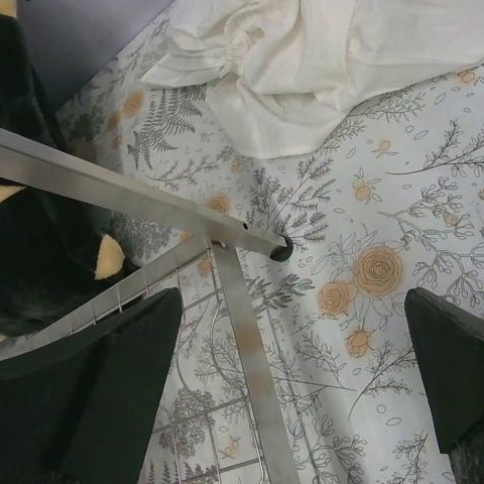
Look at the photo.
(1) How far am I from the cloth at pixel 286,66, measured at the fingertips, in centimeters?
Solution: 26.1 cm.
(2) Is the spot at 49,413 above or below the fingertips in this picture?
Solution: Below.
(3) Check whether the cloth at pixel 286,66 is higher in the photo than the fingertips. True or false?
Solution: True.
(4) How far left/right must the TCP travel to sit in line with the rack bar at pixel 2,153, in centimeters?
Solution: 11.9 cm left.
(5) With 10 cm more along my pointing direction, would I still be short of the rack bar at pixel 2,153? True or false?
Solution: False.
